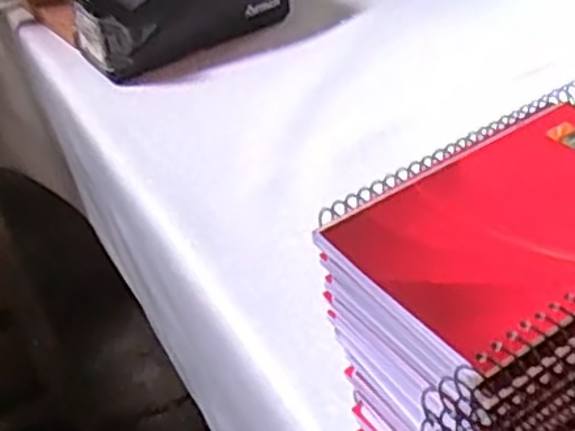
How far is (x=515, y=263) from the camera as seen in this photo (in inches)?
10.49

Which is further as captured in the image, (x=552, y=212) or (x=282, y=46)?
(x=282, y=46)

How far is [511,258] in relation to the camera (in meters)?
0.269

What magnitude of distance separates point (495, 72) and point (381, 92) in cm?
10.7

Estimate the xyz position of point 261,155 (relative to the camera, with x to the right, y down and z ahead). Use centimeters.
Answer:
(-2.0, -4.6, 61.6)

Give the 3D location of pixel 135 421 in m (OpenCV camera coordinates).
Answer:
(-0.246, 0.333, 1.303)

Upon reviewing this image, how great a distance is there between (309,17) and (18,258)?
0.535m

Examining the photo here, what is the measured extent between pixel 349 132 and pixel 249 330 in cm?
22.0

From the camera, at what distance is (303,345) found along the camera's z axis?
476 mm

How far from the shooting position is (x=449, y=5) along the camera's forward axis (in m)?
0.813

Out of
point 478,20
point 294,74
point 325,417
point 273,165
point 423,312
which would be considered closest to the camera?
point 423,312

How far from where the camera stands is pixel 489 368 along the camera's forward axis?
9.19 inches

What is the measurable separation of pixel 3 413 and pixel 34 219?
0.285 metres

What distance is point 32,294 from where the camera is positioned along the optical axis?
1.107 metres

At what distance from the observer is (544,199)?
0.289 metres

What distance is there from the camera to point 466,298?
0.835ft

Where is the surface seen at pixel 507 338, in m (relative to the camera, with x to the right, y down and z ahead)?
(0.066, 0.037, 0.240)

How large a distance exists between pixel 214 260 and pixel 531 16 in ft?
1.455

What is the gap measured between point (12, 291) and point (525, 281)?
94.4 centimetres

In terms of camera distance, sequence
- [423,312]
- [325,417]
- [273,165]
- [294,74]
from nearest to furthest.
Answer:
[423,312] → [325,417] → [273,165] → [294,74]

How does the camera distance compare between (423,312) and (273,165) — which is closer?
(423,312)

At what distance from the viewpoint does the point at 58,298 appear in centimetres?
114.4
